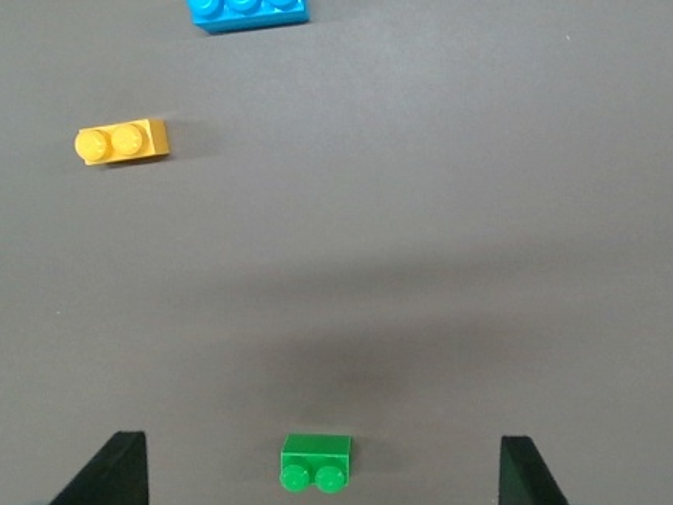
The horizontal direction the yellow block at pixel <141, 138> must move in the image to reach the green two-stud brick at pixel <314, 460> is right.
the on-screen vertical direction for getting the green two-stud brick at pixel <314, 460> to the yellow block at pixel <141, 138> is up
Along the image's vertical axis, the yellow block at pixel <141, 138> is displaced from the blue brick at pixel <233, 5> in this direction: down.
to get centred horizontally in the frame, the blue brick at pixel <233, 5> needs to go right.
